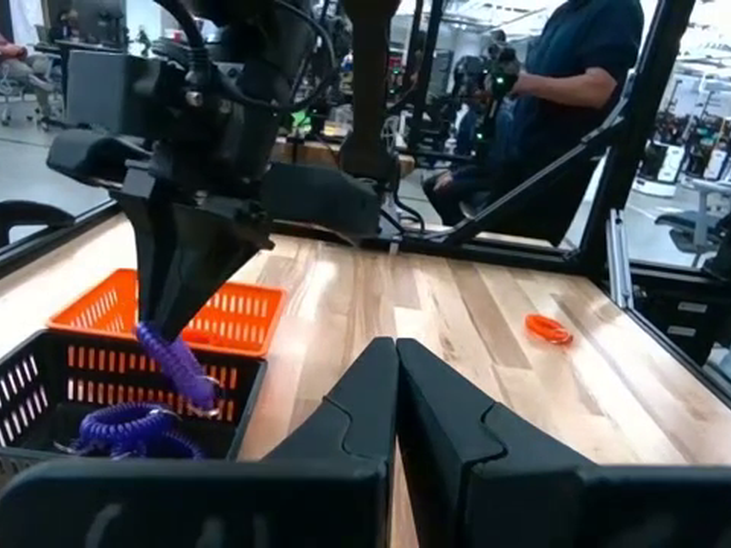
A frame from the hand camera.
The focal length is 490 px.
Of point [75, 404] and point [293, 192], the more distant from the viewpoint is point [75, 404].
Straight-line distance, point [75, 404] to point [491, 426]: 35.8 centimeters.
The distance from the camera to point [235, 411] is 34.6 centimeters.
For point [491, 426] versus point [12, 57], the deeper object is point [12, 57].
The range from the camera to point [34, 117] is 366.0 centimeters.
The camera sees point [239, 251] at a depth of 27.2 centimeters.
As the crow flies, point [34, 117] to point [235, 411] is 429.1 centimeters.
